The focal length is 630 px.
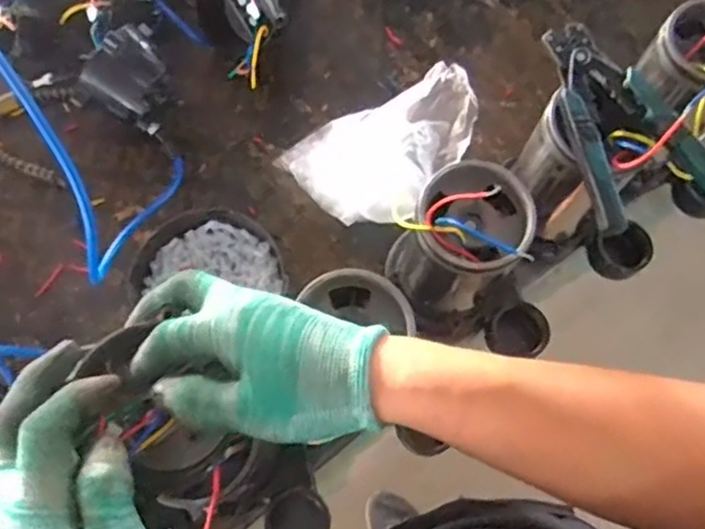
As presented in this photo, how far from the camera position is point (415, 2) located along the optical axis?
74.4cm

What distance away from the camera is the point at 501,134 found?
696mm

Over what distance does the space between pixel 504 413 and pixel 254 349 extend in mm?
135

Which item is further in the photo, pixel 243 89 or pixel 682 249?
pixel 682 249

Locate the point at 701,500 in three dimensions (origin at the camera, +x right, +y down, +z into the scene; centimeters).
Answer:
(17.9, 12.1, 32.5)

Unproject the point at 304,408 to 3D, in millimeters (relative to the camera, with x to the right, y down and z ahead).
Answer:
(-25, 74, 325)

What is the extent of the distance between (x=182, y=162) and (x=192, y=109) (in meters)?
0.065

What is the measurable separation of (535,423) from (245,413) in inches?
5.94

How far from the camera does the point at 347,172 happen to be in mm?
609

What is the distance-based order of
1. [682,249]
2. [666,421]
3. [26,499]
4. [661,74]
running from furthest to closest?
[682,249] → [661,74] → [666,421] → [26,499]

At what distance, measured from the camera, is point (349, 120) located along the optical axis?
641 mm

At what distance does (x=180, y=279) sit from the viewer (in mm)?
382

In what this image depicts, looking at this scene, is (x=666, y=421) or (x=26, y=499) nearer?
(x=26, y=499)

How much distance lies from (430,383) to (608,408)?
9.5cm

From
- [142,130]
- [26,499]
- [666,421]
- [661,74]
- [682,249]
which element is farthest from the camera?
[682,249]

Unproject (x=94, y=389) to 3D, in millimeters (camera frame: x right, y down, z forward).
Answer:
(-137, 66, 336)

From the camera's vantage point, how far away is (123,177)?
0.652 meters

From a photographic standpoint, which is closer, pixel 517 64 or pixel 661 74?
pixel 661 74

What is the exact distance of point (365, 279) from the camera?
46.3cm

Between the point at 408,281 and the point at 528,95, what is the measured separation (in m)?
0.278

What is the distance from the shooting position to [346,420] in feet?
1.067

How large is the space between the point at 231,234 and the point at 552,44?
0.343 metres

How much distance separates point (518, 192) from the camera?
48.7cm
